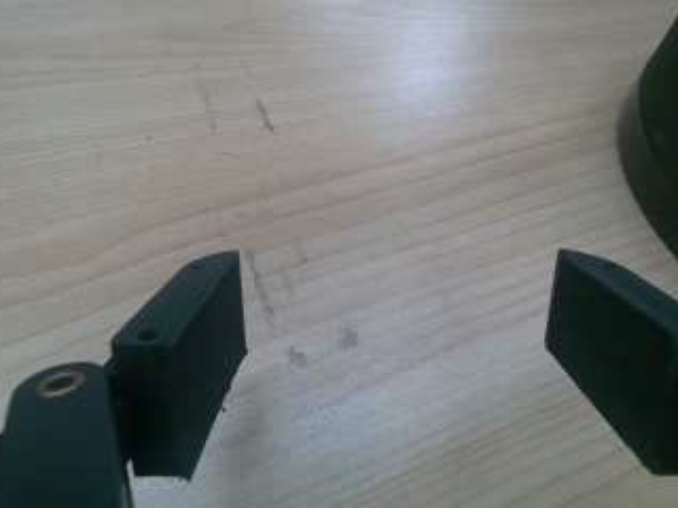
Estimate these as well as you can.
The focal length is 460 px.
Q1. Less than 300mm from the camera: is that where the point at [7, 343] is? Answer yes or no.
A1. Yes

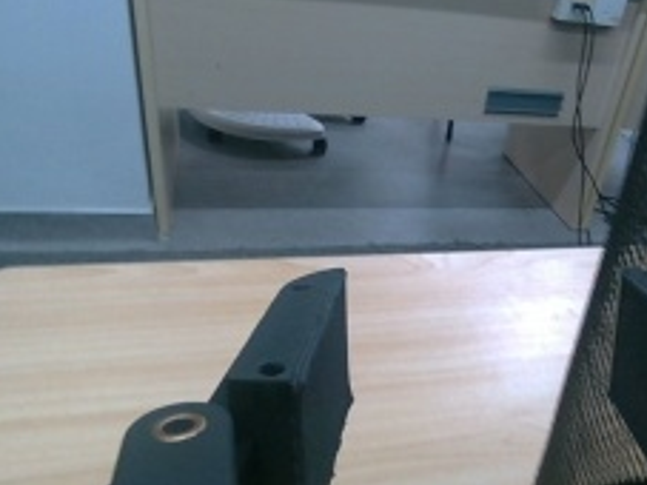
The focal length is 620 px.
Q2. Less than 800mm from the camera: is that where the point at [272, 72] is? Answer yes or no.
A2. No

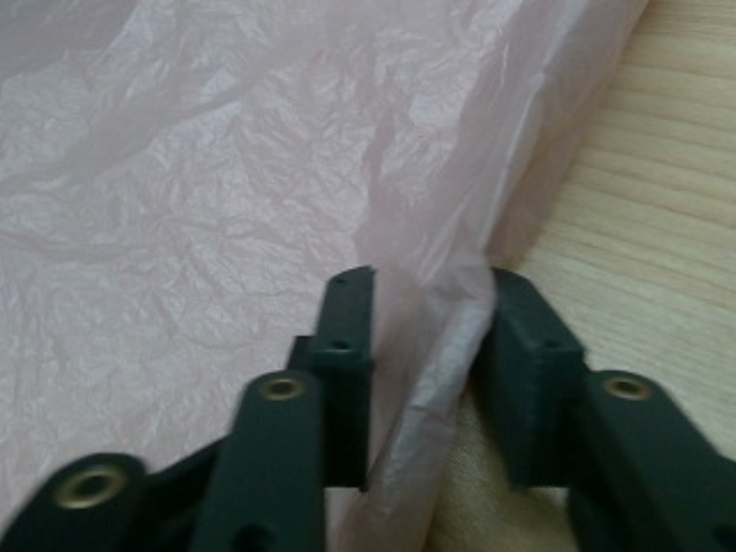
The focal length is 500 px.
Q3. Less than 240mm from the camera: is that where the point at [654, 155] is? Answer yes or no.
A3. Yes

